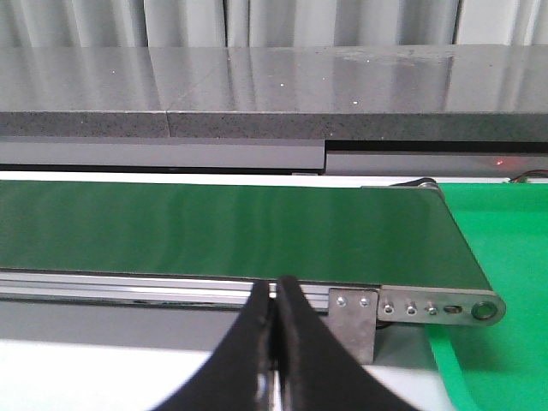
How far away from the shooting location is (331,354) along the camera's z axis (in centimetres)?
7.6

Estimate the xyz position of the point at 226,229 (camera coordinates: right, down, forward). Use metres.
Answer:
(-0.038, 0.028, 0.358)

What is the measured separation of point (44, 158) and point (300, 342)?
26.31 inches

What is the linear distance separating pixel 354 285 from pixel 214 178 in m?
0.367

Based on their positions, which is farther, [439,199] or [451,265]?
[439,199]

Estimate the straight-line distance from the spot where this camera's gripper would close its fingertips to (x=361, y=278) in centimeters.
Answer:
19.1

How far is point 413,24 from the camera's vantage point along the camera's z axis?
1.124 metres

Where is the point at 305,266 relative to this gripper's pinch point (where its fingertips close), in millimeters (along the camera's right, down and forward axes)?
(22, 20, 193)

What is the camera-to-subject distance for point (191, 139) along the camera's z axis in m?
0.607

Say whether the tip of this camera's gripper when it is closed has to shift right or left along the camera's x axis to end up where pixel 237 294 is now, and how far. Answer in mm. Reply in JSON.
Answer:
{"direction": "left", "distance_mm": 27}

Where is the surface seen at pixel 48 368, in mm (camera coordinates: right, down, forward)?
(-167, 130, 319)

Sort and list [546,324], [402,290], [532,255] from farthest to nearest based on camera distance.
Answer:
[532,255] > [546,324] > [402,290]

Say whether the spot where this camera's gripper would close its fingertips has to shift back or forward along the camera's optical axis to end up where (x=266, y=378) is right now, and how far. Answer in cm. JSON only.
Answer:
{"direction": "back", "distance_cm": 4.7}

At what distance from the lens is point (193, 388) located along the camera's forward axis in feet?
0.220

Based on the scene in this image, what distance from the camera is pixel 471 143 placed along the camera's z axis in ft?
1.925

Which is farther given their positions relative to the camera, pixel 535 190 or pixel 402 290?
pixel 535 190

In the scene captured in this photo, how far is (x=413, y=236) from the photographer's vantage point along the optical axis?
1.122 ft

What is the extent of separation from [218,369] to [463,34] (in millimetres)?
1209

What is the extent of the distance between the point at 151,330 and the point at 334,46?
0.913 m

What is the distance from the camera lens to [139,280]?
304mm

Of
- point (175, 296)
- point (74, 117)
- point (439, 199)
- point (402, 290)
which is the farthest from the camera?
point (74, 117)

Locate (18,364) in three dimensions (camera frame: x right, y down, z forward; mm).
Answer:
(-193, 128, 323)

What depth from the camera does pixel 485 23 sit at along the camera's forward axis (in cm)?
106.2

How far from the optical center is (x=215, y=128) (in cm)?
58.7

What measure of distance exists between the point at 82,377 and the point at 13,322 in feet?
0.328

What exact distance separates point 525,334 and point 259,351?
33.7 cm

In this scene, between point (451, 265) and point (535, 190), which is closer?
point (451, 265)
